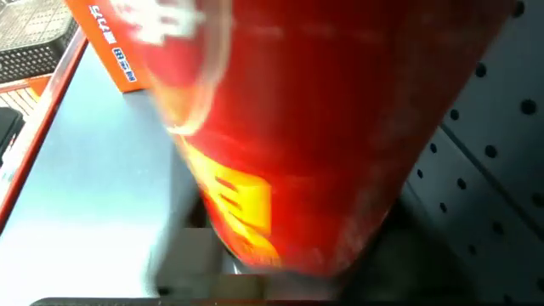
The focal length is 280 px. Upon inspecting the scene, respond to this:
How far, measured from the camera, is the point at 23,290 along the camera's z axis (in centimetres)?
17.5

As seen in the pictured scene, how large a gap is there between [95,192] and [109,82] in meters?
0.144

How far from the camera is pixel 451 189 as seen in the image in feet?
0.495

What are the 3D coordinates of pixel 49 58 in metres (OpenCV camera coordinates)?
(-0.442, -0.191, 0.553)

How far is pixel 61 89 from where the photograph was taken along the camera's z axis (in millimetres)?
307

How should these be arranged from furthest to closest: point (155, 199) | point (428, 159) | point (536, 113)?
point (155, 199)
point (428, 159)
point (536, 113)

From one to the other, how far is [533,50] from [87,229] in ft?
0.854

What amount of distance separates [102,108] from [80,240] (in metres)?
0.139

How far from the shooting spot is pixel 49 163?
0.237m

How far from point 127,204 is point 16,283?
0.078m

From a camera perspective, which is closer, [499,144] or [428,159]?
[499,144]

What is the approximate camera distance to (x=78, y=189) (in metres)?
0.219

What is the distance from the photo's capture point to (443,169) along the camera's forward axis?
0.154 metres

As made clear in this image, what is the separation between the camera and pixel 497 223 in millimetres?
127

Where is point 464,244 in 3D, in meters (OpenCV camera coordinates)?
(0.105, 0.049, 0.149)

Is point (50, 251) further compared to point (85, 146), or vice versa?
point (85, 146)

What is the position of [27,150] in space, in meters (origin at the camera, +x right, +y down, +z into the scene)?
(-0.220, -0.003, 0.250)

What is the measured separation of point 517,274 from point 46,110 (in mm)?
391

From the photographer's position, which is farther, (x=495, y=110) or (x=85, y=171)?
(x=85, y=171)

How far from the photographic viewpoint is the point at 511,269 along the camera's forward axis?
0.411 feet

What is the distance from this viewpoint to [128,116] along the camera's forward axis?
0.268 meters

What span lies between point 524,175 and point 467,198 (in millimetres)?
35

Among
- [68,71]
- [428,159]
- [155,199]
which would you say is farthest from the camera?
[68,71]
